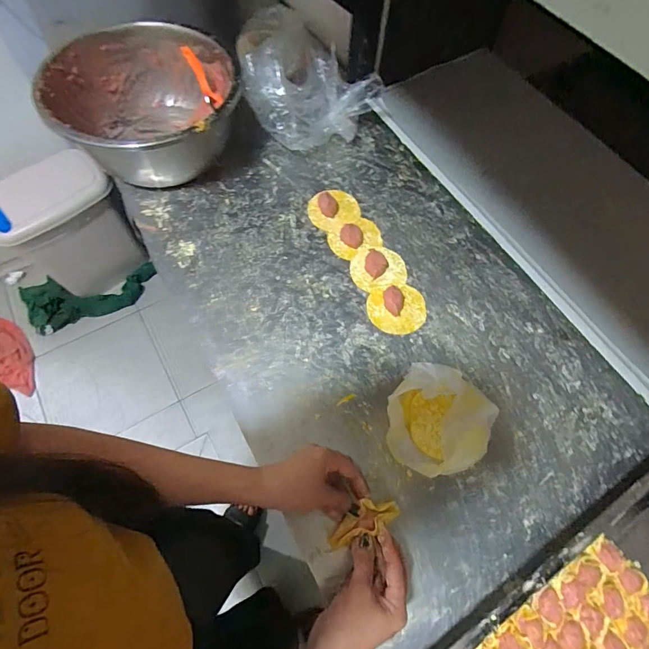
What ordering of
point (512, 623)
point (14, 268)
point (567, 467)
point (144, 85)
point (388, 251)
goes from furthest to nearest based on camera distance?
point (14, 268) > point (144, 85) > point (388, 251) > point (567, 467) > point (512, 623)

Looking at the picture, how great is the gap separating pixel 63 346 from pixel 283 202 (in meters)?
1.163

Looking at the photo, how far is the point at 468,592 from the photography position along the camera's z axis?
1.391 feet

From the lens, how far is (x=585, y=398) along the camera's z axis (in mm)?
519

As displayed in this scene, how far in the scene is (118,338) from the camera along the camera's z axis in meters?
1.397

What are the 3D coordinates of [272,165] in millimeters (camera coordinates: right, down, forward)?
(-90, -275, 675)

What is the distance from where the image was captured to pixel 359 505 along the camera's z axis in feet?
1.385

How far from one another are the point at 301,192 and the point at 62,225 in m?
0.905

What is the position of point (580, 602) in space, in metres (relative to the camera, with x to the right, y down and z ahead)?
(0.260, 0.282, 0.396)

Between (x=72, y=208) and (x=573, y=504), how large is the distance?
1369mm

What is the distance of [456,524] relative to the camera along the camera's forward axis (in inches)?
17.80

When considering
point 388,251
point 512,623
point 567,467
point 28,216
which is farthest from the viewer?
point 28,216

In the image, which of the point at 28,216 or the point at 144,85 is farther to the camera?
the point at 28,216

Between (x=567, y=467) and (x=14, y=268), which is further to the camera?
(x=14, y=268)

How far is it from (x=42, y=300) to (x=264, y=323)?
1.241 meters

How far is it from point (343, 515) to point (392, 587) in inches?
3.29

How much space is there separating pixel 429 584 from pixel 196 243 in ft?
1.795

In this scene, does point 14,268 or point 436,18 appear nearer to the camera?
point 436,18

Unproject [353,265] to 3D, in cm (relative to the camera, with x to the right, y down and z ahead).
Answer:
(4.4, -9.1, 59.8)

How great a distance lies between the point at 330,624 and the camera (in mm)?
347

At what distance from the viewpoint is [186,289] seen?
1.908 ft

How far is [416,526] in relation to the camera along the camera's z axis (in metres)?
0.451

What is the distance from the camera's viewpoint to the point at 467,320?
56.5 centimetres
